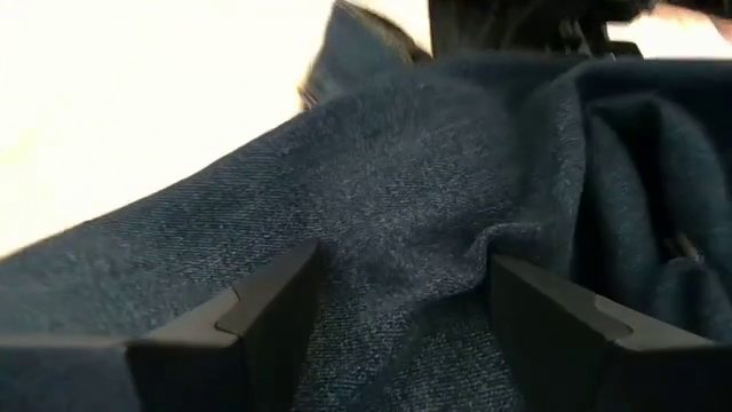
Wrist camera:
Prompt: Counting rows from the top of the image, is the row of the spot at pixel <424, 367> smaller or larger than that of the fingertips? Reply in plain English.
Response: The row number is larger for the spot at pixel <424, 367>.

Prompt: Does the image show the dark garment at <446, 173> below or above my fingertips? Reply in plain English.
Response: The dark garment at <446, 173> appears above the fingertips in the image.

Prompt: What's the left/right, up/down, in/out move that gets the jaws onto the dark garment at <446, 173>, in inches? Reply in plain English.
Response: Approximately 0.6 inches to the right, 0.9 inches up and 0.9 inches forward.

